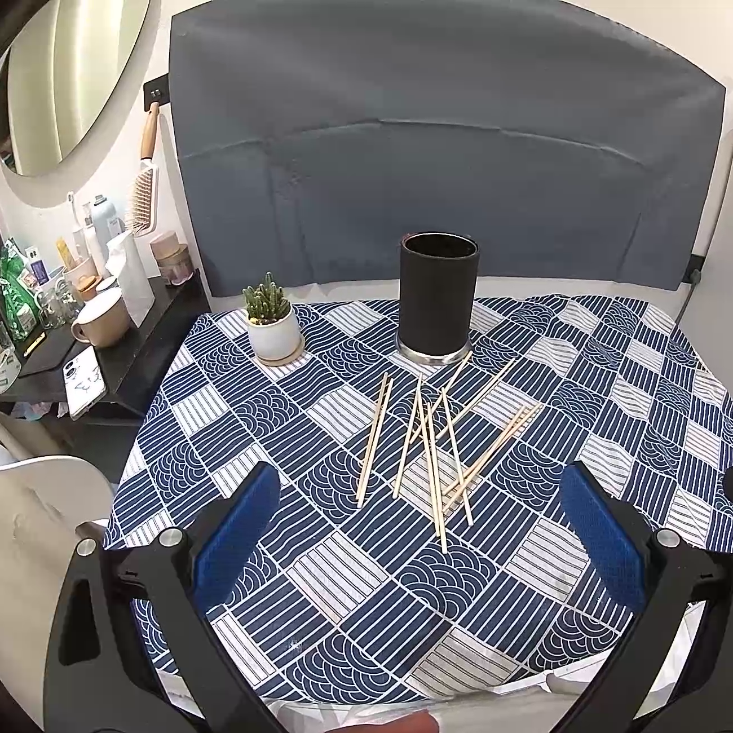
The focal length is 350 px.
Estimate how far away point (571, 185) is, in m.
0.564
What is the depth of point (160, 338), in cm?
46.7
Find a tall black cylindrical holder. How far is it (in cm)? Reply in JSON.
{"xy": [439, 265], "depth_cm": 40.9}
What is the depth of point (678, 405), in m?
0.449
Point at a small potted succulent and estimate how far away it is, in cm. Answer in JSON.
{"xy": [273, 327], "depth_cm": 44.3}
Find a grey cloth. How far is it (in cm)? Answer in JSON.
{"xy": [539, 131], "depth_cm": 49.0}
